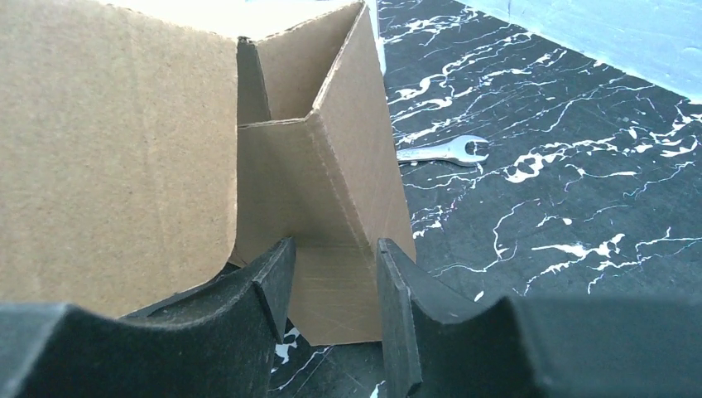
Camera distance of pixel (364,129), in cm? Number only. 14.6
Quick one: pixel (156,259) nearer the lens than pixel (278,166)? Yes.
What distance separates pixel (139,170) from the camera, in cm? Number only. 7.4
Say which is more distant from the camera: pixel (331,193) or pixel (153,249). pixel (331,193)
How far off is pixel (500,180) from whoever took this picture, in cm? Number only. 30.9
Quick check: how far is pixel (364,129) from pixel (331,193), in cm? Number only. 3.6
